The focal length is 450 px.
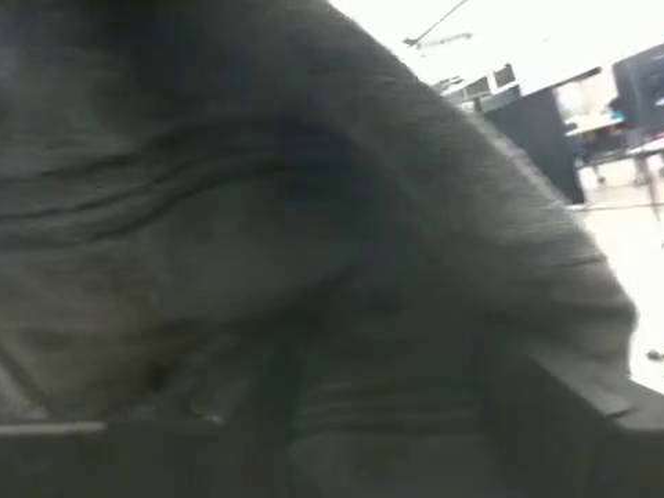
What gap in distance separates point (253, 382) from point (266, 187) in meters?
0.049

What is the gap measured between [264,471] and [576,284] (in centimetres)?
7.0

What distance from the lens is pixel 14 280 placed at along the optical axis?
0.101 meters

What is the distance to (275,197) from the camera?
10.6 cm

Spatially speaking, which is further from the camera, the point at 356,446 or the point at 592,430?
the point at 356,446

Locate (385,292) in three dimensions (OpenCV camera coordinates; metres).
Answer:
(0.013, 0.010, 0.107)

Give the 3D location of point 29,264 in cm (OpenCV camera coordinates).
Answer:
(-6.7, 0.4, 10.1)

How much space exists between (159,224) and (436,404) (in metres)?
0.076

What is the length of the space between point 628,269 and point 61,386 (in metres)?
4.064

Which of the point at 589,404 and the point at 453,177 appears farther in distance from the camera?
the point at 453,177

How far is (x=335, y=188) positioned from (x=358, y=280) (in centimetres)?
2.2

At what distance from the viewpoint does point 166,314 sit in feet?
0.344

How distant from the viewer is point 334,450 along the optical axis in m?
0.104

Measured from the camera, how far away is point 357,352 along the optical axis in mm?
107

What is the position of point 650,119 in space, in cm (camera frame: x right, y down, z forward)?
(181.5, -73.5, 246.2)

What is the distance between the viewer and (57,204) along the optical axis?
9.9 centimetres

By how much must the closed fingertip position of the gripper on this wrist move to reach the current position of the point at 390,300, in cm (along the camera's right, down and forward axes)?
(0.0, -0.7, -0.1)

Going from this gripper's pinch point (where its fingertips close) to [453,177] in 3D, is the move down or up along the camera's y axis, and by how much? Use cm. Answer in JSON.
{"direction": "up", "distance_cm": 3.4}

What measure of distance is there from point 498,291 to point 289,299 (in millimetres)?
47

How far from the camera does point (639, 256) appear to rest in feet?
11.599

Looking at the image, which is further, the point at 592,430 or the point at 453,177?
the point at 453,177

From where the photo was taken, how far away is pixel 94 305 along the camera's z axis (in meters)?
0.104

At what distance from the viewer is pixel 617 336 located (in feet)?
0.291

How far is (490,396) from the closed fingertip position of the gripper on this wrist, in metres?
0.027

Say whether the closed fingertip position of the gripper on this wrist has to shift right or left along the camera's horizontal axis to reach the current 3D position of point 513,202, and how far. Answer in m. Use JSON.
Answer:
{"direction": "right", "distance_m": 0.023}
